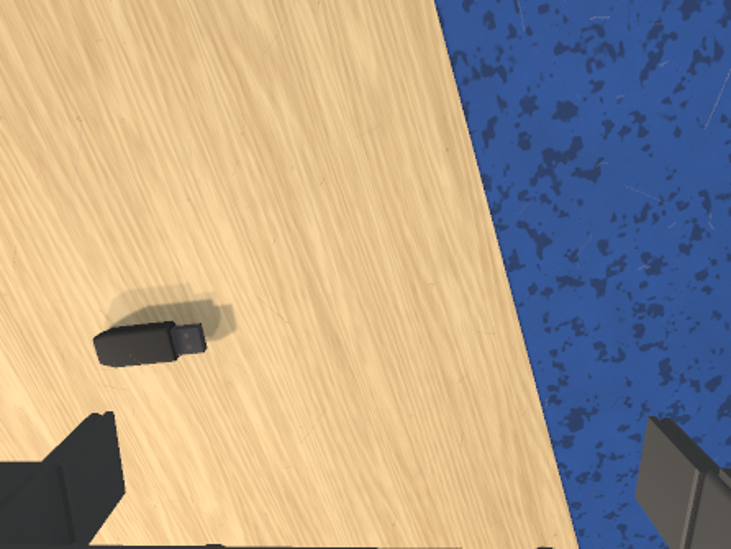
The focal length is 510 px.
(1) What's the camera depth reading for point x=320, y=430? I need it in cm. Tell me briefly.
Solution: Its depth is about 23.4 centimetres.
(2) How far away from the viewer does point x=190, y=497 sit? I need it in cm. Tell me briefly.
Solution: Point x=190, y=497 sits about 24.7 centimetres away.
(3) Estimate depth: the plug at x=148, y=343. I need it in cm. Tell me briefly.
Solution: About 21.4 centimetres from the camera.
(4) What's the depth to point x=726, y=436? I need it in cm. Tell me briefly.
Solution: Looks like 22.9 centimetres.
